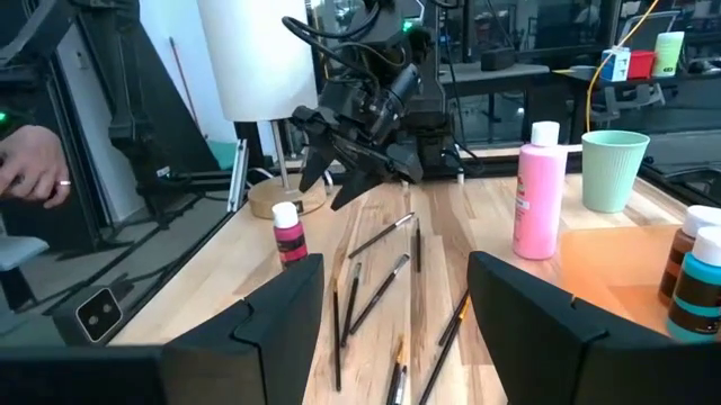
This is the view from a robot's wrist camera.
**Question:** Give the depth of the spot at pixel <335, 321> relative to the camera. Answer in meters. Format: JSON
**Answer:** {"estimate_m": 0.377}

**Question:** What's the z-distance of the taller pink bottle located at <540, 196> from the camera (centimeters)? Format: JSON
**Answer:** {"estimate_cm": 41.2}

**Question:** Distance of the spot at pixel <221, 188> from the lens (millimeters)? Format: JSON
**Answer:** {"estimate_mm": 782}

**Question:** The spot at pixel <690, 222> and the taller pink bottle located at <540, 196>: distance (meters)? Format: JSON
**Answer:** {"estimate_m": 0.131}

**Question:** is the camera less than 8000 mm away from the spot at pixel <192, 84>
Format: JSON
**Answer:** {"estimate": true}

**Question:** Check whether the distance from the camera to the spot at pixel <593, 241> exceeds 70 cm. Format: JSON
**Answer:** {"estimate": false}

